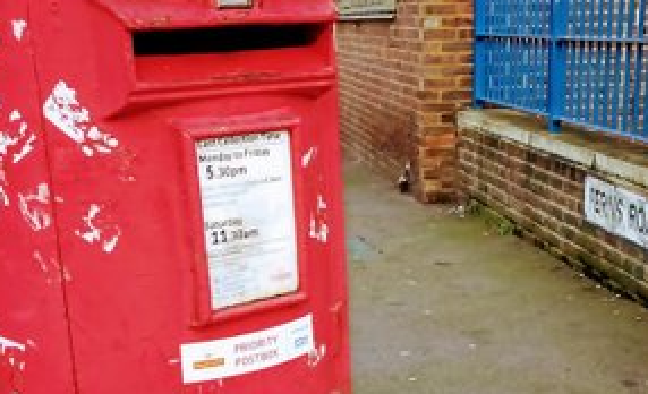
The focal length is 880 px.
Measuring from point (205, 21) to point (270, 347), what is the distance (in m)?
0.60

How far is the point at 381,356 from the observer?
393cm

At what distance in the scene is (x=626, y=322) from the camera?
13.6ft

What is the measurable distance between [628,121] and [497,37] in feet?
5.69

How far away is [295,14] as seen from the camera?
1560 millimetres

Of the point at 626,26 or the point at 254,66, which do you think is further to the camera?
the point at 626,26

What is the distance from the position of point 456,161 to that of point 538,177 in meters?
1.43

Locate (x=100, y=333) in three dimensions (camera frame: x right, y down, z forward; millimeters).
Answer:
(-384, 237, 1550)

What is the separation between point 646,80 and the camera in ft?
14.7

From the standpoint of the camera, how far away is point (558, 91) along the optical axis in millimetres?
5425

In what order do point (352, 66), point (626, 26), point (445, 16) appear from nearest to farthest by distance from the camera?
point (626, 26) → point (445, 16) → point (352, 66)

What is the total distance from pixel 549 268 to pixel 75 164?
4012 mm

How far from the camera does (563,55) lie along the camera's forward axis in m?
5.36

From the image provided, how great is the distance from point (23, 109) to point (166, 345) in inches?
18.2

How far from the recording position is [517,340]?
402cm

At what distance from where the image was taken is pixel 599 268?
15.5 feet

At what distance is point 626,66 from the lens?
15.3 ft

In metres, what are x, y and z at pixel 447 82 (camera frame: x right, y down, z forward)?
(0.94, -0.86, 6.64)

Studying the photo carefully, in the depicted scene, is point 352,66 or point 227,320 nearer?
point 227,320

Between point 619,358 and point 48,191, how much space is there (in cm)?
291

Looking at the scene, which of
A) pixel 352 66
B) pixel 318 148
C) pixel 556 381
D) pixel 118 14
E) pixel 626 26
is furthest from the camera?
pixel 352 66

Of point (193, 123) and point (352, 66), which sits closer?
point (193, 123)

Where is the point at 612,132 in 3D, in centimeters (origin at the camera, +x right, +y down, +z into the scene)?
(159, -36, 478)
